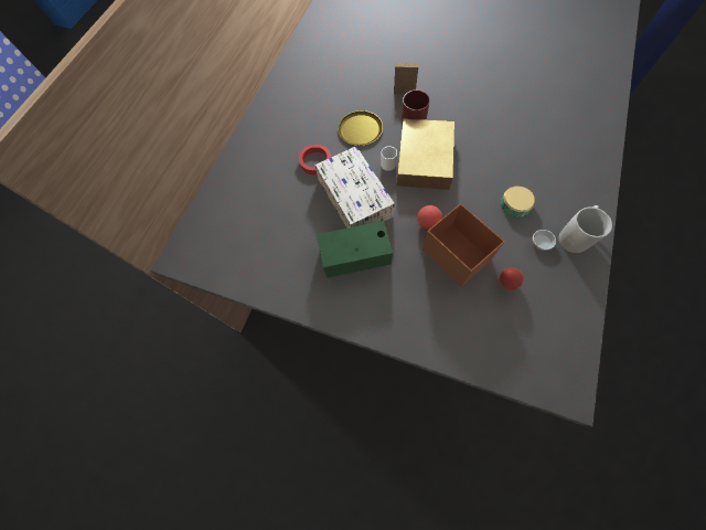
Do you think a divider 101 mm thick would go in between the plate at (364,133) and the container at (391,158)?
no
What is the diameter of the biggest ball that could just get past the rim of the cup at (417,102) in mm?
76
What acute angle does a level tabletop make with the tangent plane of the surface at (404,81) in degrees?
90
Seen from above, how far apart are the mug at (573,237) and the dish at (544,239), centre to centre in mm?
86
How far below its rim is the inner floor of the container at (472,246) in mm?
108
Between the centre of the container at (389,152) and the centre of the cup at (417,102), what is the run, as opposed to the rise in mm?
185
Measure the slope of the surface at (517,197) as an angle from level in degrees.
0
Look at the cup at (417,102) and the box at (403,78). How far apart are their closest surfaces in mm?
75
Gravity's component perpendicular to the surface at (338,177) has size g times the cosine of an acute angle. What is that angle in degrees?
0
